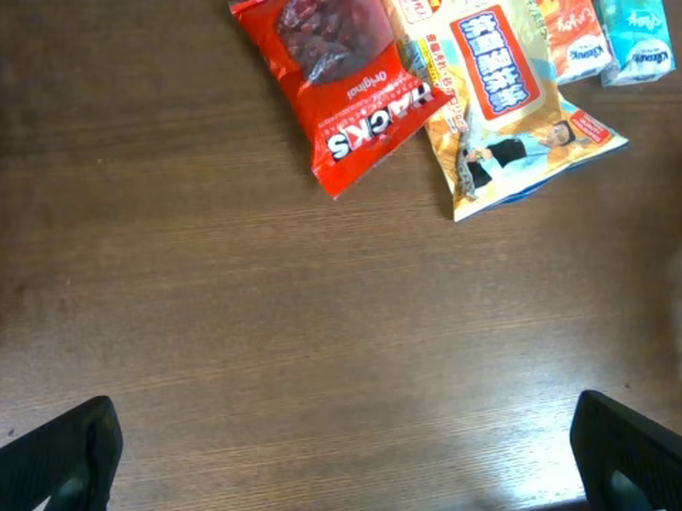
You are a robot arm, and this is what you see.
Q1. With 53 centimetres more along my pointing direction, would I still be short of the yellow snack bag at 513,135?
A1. No.

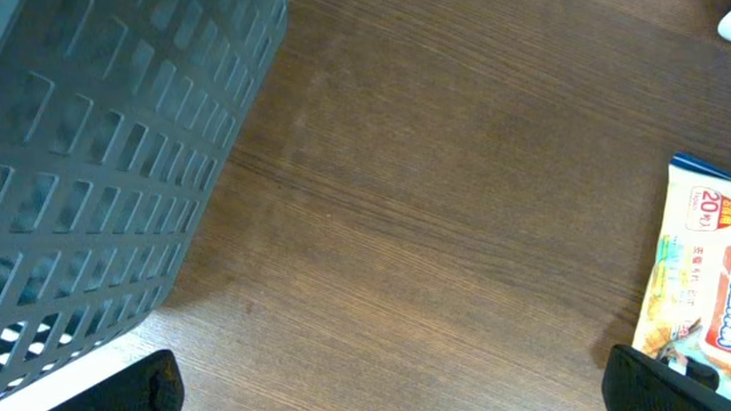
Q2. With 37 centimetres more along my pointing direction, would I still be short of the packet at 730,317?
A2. No.

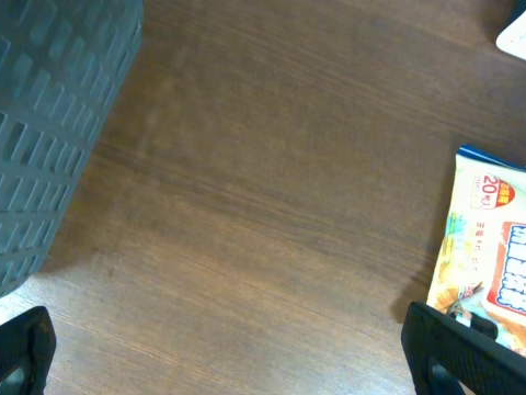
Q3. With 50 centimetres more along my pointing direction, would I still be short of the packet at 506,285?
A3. No.

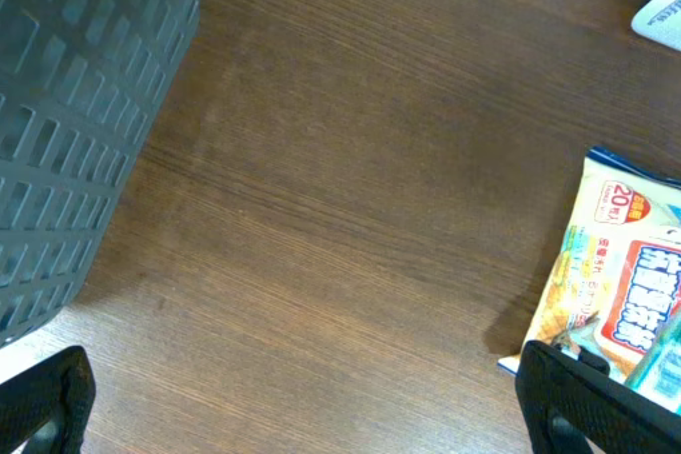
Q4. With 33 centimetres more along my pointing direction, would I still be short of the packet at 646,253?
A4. No.

